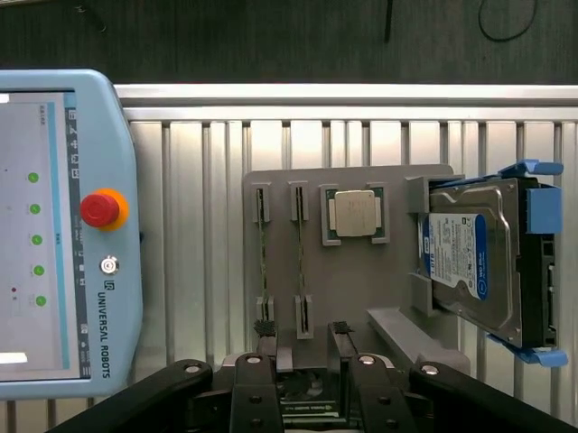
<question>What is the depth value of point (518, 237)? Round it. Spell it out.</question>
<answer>Twenty centimetres.</answer>
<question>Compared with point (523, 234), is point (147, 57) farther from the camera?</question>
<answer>Yes.</answer>
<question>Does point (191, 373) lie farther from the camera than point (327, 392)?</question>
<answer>No.</answer>
